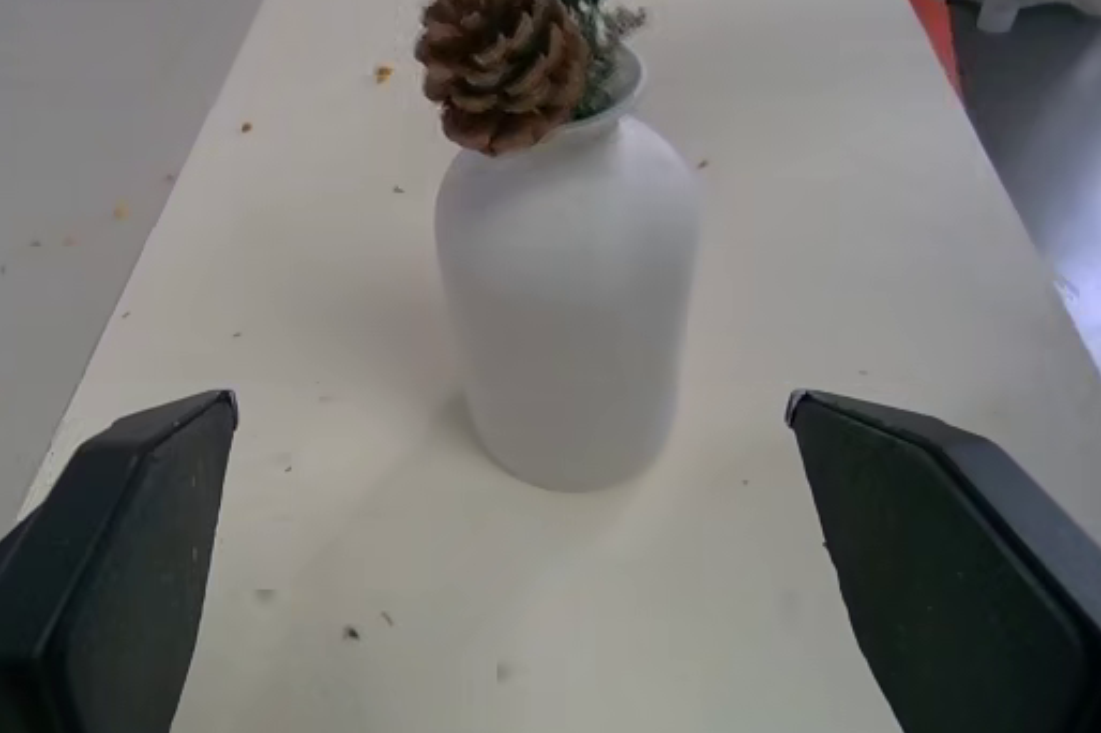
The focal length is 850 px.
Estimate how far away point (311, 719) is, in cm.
25.1
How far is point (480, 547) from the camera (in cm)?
27.7
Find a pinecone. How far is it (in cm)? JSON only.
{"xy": [502, 48], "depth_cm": 17.0}
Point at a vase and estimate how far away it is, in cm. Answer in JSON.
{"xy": [568, 236], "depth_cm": 21.0}
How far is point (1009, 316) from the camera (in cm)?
30.1
